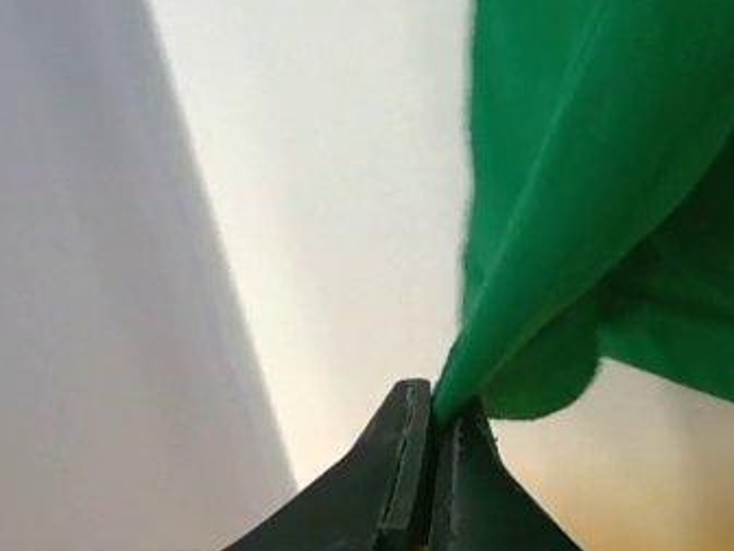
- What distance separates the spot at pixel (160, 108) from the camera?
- 32 centimetres
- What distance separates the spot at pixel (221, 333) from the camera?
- 34 centimetres
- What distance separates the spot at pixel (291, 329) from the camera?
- 31 centimetres
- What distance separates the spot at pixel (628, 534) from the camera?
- 23 centimetres
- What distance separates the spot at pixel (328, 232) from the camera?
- 28 centimetres
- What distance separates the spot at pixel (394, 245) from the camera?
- 26 centimetres
